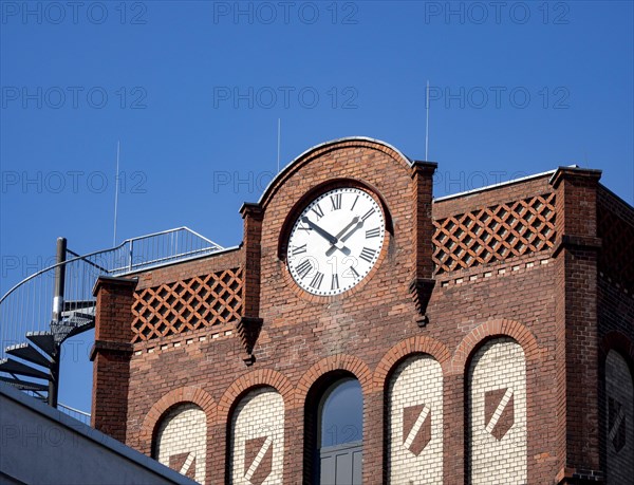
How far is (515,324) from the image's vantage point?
38.8 meters

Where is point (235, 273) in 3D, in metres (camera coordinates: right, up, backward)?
(-1.68, -0.63, -42.41)

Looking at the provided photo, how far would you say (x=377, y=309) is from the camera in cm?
4041

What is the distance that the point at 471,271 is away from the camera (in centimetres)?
3978

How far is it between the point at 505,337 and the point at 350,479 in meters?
4.11

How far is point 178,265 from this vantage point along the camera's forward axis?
43.1 metres

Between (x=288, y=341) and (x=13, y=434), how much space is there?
11565mm

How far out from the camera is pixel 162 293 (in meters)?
43.2

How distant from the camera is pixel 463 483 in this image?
125 feet

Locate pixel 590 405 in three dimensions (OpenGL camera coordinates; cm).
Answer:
(495, -295, -3756)

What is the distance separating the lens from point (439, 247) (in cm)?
4028

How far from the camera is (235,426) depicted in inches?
1630

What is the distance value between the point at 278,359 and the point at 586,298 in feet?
21.4

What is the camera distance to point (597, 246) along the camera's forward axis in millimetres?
38750

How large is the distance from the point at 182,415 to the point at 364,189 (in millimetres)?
5907

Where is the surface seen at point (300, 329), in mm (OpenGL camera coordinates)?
(-325, -1721, -41156)

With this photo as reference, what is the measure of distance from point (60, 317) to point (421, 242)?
1030 centimetres

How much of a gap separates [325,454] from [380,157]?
19.7ft
